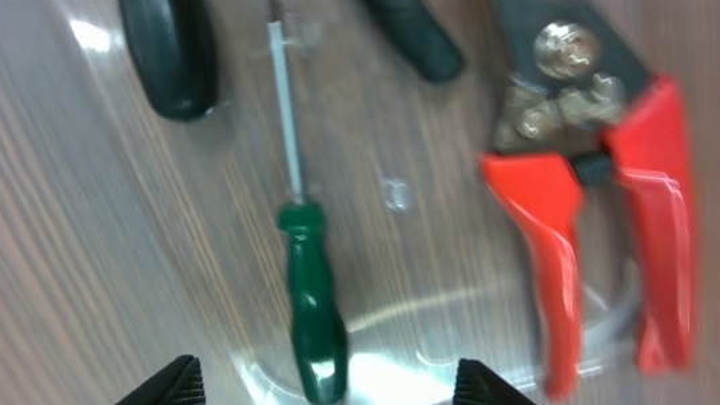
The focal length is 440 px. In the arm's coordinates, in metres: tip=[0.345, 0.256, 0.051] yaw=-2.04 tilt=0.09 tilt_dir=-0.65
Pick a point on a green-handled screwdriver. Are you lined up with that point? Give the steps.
Green-handled screwdriver: pixel (311, 313)
Where the gripper would land: (326, 280)
Offset right in the image: about -0.004 m
Offset up in the image: about -0.009 m
Image right, in the arm's axes = (cos(yaw), sin(yaw)) = (cos(-2.04), sin(-2.04)) = (-0.452, -0.892)
Image up, in the arm's axes = (-sin(yaw), cos(yaw)) = (0.892, -0.452)
Move = offset right * image right + offset up * image up = -0.004 * (-0.452, -0.892) + (-0.009) * (0.892, -0.452) = (-0.006, 0.008) m
Target = tip + move = (0.345, 0.256) + (-0.006, 0.008) = (0.339, 0.264) m
Length of the move = sqrt((-0.006)^2 + 0.008^2) = 0.010 m
Lined up (within 0.02 m)? 0.010 < 0.02, so yes
